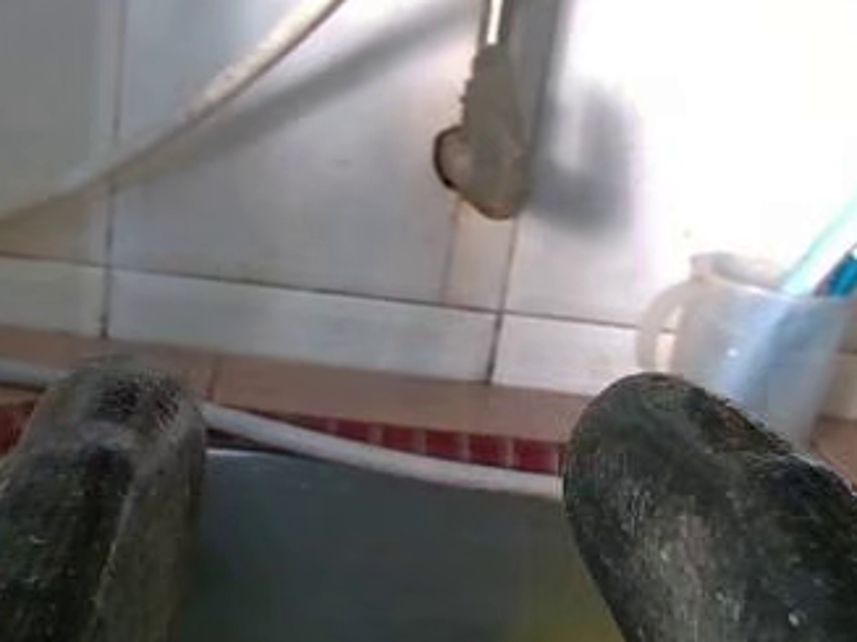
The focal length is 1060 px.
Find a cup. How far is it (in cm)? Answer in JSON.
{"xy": [753, 341], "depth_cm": 45.2}
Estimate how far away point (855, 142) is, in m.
0.487
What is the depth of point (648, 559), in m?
0.088
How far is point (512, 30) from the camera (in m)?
0.445
